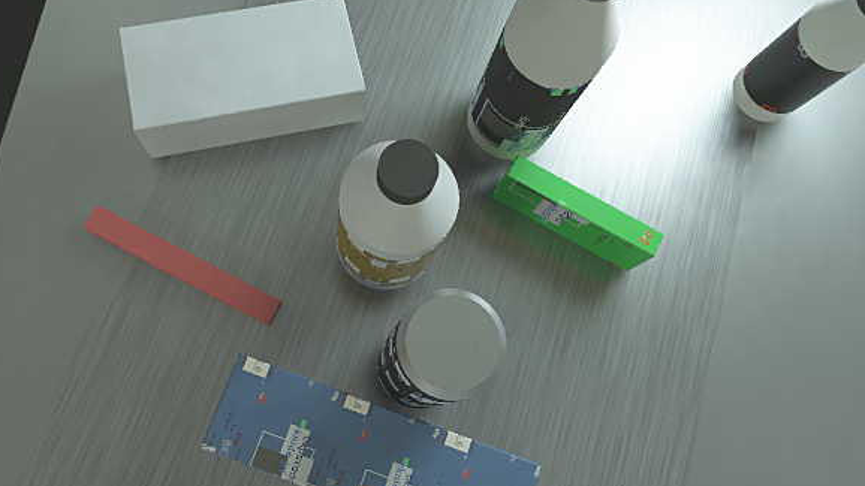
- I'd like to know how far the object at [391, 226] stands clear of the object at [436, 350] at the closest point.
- 0.03m
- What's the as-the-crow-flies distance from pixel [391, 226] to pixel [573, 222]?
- 0.16m
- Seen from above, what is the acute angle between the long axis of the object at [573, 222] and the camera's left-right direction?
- 28 deg
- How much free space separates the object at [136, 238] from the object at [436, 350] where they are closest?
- 0.07m
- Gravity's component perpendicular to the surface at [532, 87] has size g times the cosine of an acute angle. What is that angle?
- 90 deg
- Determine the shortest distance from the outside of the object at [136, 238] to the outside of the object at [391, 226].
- 0.05m
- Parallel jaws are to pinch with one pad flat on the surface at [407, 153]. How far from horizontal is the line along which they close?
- 90 deg
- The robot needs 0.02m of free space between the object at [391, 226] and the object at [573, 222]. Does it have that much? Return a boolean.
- true
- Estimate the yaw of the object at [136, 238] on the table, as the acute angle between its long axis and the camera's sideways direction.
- 26 deg
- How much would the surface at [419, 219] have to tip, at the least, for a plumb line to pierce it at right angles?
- 55 deg
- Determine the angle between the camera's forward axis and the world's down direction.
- 17 deg
